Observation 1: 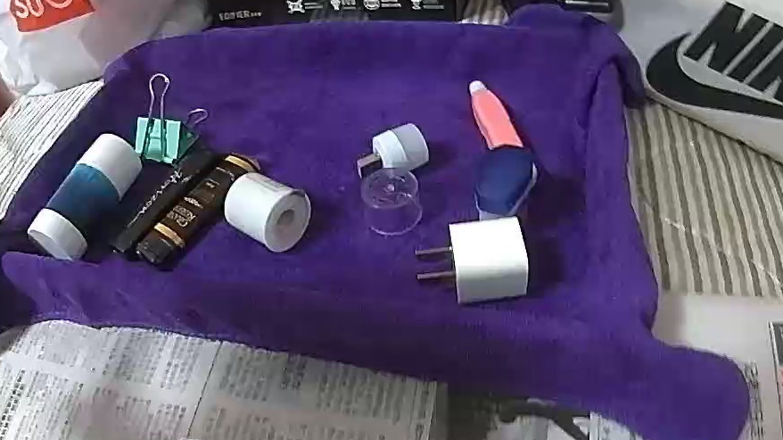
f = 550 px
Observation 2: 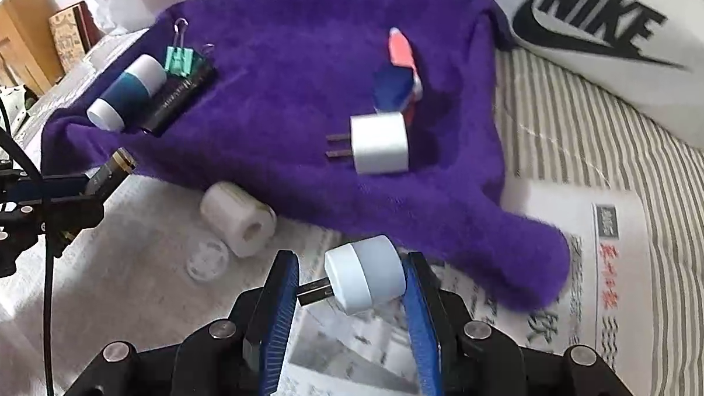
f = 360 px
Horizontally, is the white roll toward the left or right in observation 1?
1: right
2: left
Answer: 2
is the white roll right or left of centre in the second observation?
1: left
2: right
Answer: 1
